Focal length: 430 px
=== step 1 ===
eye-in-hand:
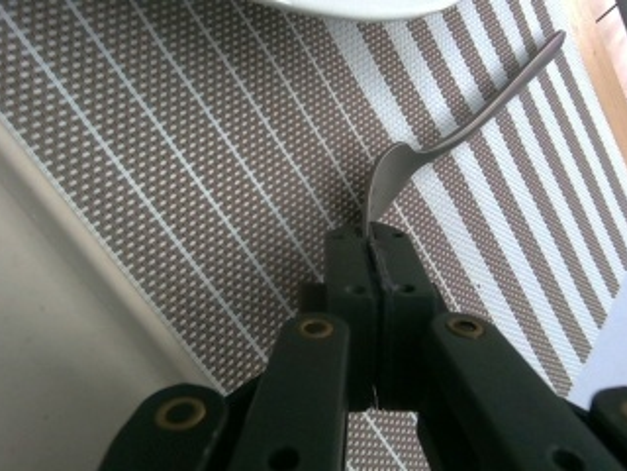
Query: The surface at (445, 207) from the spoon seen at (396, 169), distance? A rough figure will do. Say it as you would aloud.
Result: One inch.
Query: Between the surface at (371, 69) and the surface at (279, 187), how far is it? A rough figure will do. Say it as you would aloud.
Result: Two inches.
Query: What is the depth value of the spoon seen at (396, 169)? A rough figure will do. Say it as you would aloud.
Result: Five inches.
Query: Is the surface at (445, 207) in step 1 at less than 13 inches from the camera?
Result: Yep.
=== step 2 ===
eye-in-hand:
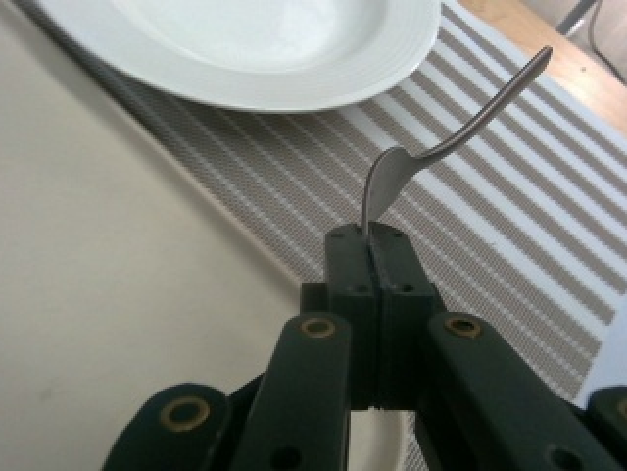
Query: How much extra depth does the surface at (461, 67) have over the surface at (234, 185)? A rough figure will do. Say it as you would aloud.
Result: Three inches.
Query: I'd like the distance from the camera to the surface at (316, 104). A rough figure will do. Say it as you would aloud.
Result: Seven inches.
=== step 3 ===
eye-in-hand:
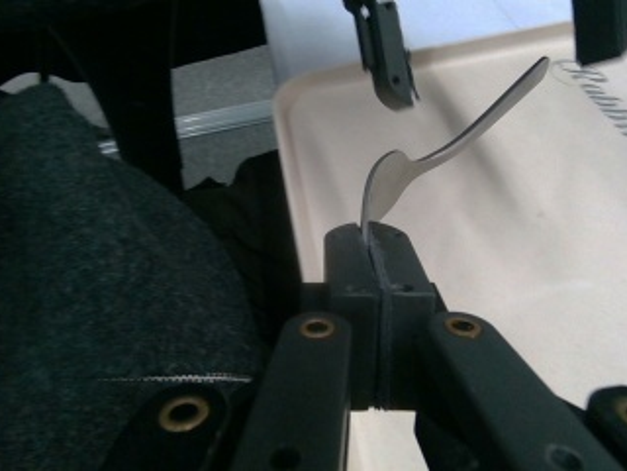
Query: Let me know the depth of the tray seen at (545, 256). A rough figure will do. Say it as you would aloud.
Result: Eight inches.
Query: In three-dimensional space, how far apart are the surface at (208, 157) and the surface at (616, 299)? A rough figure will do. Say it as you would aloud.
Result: Forty-eight inches.
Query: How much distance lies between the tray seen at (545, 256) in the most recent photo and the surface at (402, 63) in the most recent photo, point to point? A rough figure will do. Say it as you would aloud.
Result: Five inches.
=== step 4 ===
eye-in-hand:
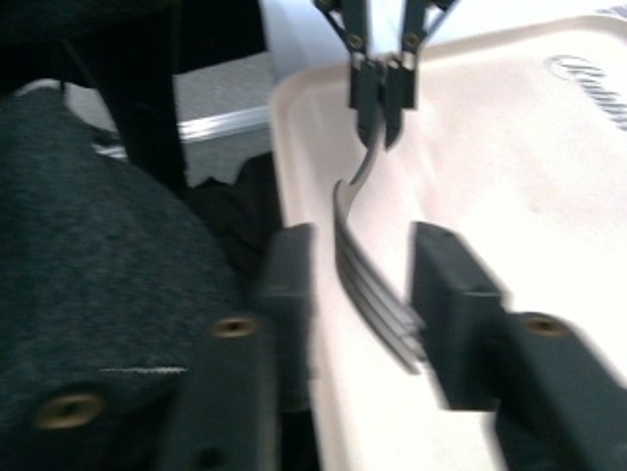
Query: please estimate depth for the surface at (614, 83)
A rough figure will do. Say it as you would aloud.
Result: Eleven inches.
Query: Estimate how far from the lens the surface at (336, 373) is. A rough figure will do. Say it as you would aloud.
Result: Eight inches.
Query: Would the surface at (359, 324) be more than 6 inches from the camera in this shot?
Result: Yep.
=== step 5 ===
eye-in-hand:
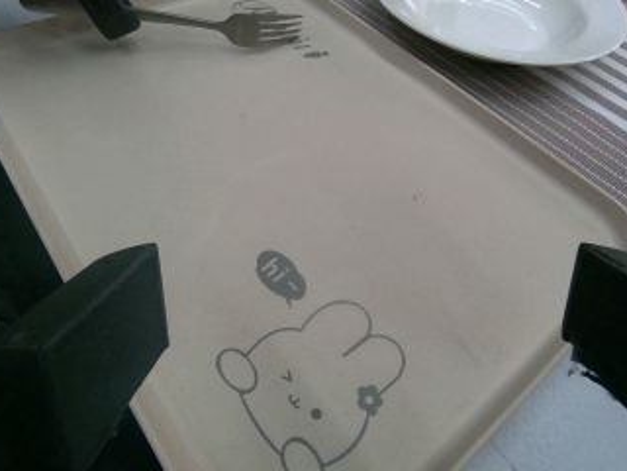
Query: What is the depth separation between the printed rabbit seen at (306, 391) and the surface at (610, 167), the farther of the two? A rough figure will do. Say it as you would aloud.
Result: Four inches.
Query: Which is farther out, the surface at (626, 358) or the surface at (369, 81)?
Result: The surface at (369, 81).
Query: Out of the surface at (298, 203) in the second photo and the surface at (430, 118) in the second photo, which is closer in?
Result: The surface at (298, 203) in the second photo.
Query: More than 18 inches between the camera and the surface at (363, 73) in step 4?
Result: Nope.
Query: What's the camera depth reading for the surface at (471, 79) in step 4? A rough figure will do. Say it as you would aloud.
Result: Twelve inches.
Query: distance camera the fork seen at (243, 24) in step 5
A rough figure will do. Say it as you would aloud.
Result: Twelve inches.
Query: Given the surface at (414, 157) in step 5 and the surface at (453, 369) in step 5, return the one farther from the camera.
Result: The surface at (414, 157) in step 5.
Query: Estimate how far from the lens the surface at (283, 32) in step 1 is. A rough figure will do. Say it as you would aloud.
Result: Five inches.
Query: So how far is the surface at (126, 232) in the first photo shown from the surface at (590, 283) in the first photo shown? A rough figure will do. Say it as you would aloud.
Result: Eight inches.
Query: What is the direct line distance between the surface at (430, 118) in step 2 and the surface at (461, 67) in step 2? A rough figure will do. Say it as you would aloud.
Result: Two inches.
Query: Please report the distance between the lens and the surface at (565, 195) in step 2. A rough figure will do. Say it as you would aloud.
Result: Ten inches.
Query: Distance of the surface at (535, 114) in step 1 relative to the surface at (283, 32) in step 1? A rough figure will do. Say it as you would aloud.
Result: Five inches.
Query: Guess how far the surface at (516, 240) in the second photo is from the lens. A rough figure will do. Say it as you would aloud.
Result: Nine inches.
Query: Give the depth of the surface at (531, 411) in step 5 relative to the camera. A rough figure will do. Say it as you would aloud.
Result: Seven inches.
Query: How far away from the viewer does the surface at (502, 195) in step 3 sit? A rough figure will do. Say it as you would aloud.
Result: Nine inches.
